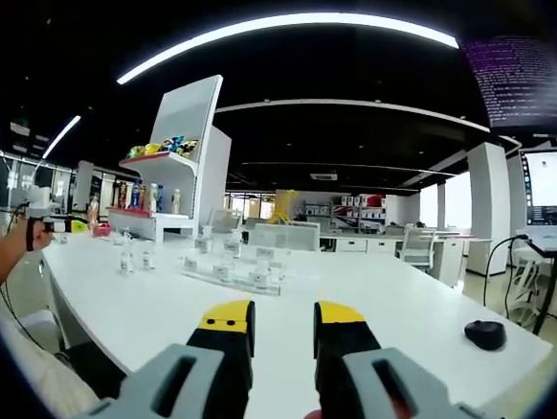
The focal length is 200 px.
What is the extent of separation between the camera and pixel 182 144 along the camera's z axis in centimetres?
124.2

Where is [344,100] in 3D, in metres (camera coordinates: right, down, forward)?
(0.975, -1.642, 2.601)

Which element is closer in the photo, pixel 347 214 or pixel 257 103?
pixel 257 103

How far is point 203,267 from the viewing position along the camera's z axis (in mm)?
558

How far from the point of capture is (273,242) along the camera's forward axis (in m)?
1.401

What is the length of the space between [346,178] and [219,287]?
547.3cm

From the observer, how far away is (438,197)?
4.673 metres

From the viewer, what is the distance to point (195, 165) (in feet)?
4.328

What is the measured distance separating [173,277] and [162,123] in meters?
1.612

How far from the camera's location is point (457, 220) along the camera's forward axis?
3694mm

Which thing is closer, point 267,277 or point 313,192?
point 267,277

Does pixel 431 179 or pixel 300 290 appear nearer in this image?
pixel 300 290

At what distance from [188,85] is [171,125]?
1.368 ft

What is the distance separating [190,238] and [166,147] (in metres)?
0.669

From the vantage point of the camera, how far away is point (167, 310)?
32.3 cm

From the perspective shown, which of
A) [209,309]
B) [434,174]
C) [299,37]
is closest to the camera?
[209,309]

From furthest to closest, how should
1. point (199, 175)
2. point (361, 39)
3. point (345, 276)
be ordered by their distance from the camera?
point (361, 39), point (199, 175), point (345, 276)

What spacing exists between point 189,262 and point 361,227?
5434 millimetres

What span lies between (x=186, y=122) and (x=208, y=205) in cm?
220.6

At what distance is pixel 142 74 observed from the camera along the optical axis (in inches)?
64.78

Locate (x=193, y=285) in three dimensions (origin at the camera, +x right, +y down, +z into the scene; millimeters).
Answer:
(-234, 208, 493)

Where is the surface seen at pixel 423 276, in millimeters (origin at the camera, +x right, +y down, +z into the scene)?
(565, 268, 610)

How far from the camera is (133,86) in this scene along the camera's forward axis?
2373 mm
